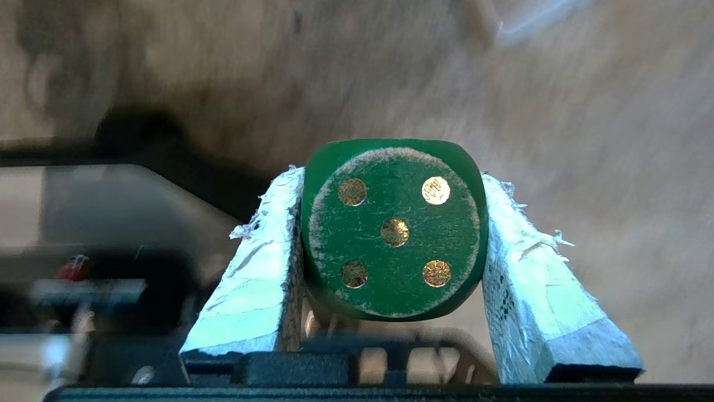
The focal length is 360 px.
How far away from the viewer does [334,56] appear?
0.505 m

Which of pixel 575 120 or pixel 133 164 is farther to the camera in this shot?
pixel 575 120

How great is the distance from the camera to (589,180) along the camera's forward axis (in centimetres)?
58.1

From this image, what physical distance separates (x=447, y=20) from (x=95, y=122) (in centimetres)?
56.2

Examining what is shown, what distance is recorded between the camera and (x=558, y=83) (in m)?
0.510

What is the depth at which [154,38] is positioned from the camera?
19.86 inches

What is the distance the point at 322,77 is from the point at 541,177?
385mm

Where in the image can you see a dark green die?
[394,229]

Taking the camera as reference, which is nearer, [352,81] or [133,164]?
[133,164]

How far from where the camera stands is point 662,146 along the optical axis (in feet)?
1.800

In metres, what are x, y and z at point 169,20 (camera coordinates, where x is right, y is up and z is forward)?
(-0.261, 0.253, 0.492)

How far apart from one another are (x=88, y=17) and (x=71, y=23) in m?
0.028

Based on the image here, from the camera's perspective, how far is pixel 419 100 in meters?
0.528

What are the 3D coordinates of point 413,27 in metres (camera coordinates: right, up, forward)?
(0.076, 0.237, 0.482)

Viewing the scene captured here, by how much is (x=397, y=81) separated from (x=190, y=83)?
12.12 inches

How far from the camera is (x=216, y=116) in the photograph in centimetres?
55.6

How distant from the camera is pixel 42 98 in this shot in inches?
21.83

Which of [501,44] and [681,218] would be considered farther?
[681,218]
